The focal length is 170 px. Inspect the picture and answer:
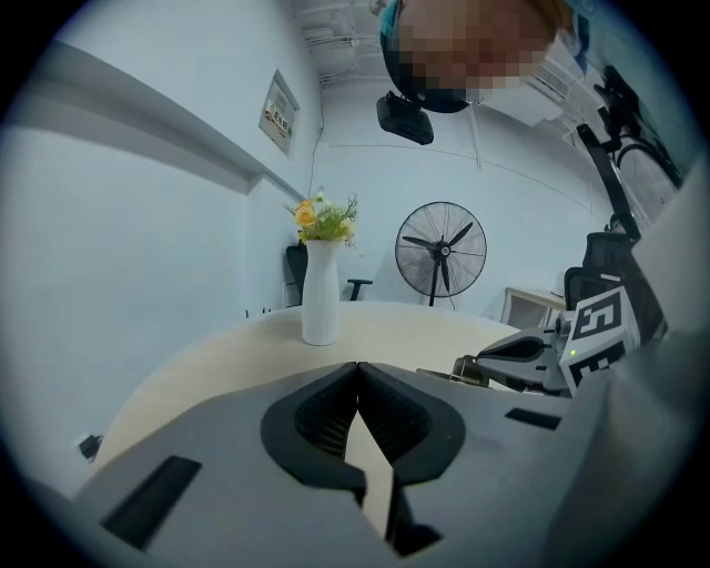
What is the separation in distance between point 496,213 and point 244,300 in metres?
2.793

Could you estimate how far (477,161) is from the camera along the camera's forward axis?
1.553 meters

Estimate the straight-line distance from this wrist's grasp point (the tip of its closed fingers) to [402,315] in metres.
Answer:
0.572

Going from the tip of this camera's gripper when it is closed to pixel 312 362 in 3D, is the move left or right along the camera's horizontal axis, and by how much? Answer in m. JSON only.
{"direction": "left", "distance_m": 0.099}

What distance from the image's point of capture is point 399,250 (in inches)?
60.01

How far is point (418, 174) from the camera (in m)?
1.672

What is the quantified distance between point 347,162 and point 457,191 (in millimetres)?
1337

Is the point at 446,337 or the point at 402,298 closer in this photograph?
the point at 446,337

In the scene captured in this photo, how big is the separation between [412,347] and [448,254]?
131.7 centimetres

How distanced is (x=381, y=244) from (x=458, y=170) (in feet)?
4.428

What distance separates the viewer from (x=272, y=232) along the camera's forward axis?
49.76 inches

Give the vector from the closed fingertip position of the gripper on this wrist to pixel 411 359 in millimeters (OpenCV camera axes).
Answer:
(114, 119, 236)

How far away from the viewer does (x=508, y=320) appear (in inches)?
69.43

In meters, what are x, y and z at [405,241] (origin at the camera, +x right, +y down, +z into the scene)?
(0.456, -0.388, 1.499)

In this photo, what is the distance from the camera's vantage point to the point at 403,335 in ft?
1.549

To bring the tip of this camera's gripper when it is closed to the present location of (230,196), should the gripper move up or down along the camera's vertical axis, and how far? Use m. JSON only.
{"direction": "up", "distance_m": 0.603}

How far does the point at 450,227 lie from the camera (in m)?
1.408

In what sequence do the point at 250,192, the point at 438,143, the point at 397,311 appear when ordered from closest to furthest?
the point at 397,311 < the point at 250,192 < the point at 438,143

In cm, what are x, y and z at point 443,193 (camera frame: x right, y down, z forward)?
(100.3, -103.6, 168.0)

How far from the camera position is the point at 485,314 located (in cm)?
184.2

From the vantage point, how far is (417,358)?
0.350 meters

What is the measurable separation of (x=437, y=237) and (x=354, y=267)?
0.942 meters

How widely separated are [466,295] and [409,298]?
2.361 feet

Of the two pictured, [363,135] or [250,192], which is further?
[363,135]

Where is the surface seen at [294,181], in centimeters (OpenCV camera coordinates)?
(-57.5, -94.7, 136.9)

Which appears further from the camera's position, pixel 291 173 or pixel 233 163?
pixel 291 173

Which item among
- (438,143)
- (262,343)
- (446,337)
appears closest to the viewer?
(262,343)
